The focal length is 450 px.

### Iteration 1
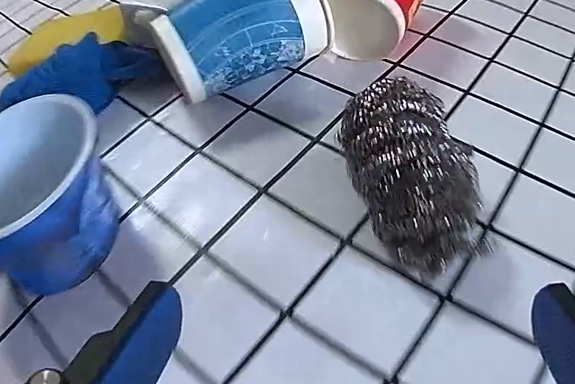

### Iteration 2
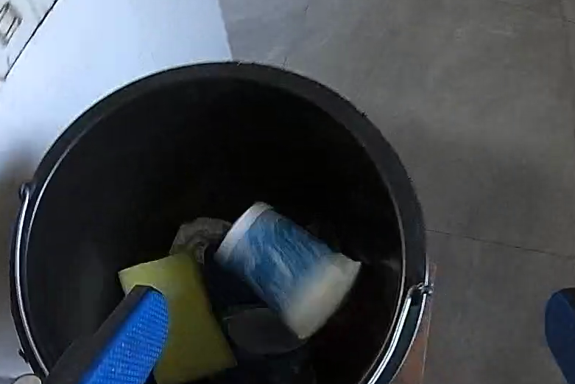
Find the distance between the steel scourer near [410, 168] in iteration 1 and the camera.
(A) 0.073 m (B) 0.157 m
(B)
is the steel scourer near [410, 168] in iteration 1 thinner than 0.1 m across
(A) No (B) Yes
(B)
